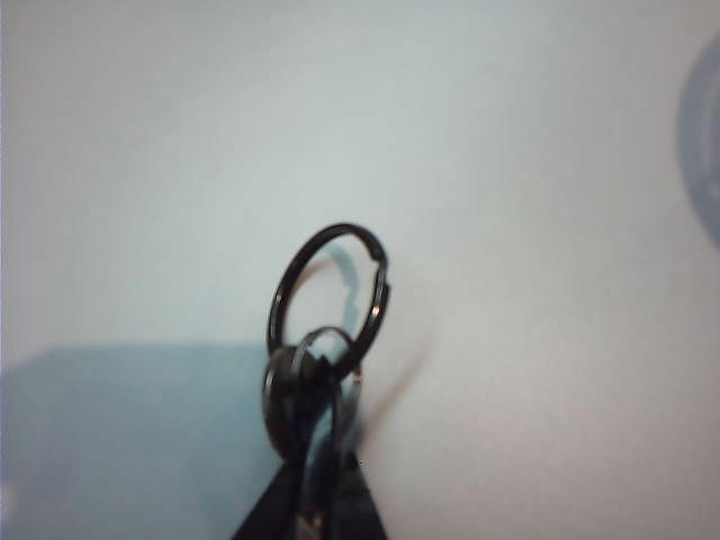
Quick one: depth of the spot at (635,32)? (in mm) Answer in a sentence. The z-distance from the camera to the spot at (635,32) is 126 mm.
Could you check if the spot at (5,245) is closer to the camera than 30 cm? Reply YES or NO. YES
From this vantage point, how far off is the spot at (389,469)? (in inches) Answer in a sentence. In camera coordinates, the spot at (389,469) has a depth of 4.1 in.
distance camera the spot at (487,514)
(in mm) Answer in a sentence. The depth of the spot at (487,514) is 101 mm.
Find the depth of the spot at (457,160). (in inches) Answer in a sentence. The estimated depth of the spot at (457,160) from the camera is 4.7 in.
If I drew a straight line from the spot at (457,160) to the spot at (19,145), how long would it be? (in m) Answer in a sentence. The distance separating the spot at (457,160) and the spot at (19,145) is roughly 0.105 m.
